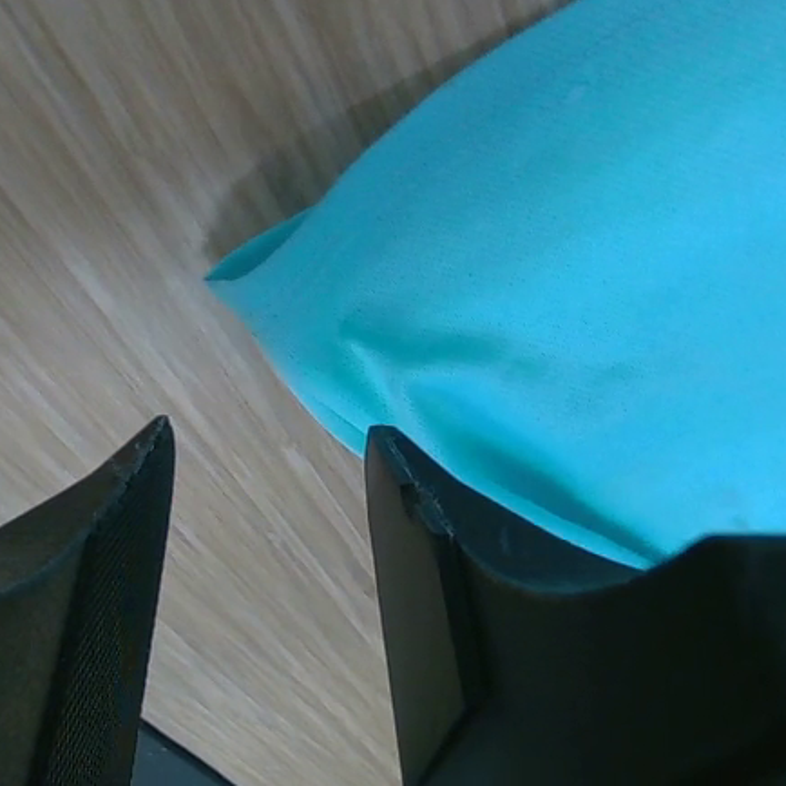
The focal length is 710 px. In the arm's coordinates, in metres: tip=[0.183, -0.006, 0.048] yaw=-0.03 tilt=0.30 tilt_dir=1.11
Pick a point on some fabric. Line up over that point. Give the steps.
Fabric: pixel (587, 277)
Going straight down, the gripper lands at: (256, 350)
Gap right in the picture ≈ 0.085 m
Gap up in the picture ≈ 0.016 m
Picture right, in the arm's axes = (cos(yaw), sin(yaw)) = (cos(-0.03), sin(-0.03)) = (1.000, -0.030)
Picture up, in the arm's axes = (-sin(yaw), cos(yaw)) = (0.030, 1.000)
Move = gap right × picture right + gap up × picture up = 0.085 × (1.000, -0.030) + 0.016 × (0.030, 1.000) = (0.085, 0.013) m
New position = tip + move = (0.183, -0.006) + (0.085, 0.013) = (0.268, 0.007) m
Distance to move = √(0.085² + 0.013²) = 0.086 m
Lined up to begin with (within 0.02 m)? 0.086 ≥ 0.02, so no
